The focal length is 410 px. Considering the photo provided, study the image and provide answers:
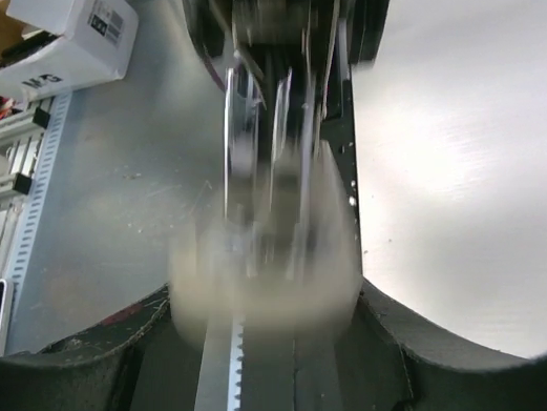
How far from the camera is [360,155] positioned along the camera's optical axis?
41.2 centimetres

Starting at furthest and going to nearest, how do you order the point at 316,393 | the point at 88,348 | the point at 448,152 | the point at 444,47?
the point at 444,47
the point at 448,152
the point at 316,393
the point at 88,348

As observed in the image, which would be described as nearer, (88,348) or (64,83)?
(88,348)

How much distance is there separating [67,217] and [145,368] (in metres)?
0.569

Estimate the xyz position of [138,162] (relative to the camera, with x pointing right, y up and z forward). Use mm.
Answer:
(-181, 57, 552)

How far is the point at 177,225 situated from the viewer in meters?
0.480

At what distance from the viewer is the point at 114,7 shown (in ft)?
2.041

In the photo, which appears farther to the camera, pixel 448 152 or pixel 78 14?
pixel 78 14

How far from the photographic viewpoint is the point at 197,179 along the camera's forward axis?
493mm

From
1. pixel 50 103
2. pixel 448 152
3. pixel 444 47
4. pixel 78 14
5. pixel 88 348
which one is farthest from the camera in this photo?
pixel 50 103

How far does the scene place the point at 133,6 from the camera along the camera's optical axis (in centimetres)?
70.5

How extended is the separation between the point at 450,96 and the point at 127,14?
510mm

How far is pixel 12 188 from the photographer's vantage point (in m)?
0.618

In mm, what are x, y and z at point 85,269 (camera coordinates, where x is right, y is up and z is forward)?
(-239, -81, 522)

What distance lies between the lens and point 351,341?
0.351 feet

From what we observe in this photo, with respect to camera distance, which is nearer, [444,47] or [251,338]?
[251,338]

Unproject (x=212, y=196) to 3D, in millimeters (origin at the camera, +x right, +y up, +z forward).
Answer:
(-69, 11, 473)

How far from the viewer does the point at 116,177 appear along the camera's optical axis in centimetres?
56.0

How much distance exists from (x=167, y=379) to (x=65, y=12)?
613 mm

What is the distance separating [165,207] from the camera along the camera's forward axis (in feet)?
1.638

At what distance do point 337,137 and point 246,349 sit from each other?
23.1cm

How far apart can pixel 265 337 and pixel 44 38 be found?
55.8 centimetres
